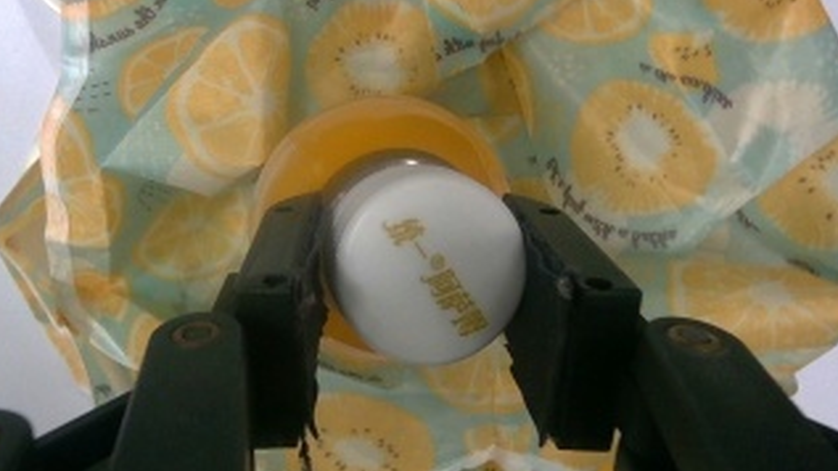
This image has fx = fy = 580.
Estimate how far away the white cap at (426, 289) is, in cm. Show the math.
Actual size ≈ 3.2 cm
Opposite edges: (426, 165), (426, 363)
Apparent size = 363 − 165 = 198 px
Depth = focal length × actual size / apparent size = 580 × 3.2 / 198 = 9.4 cm
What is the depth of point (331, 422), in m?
0.186
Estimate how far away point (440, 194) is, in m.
0.092
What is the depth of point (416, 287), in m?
0.092
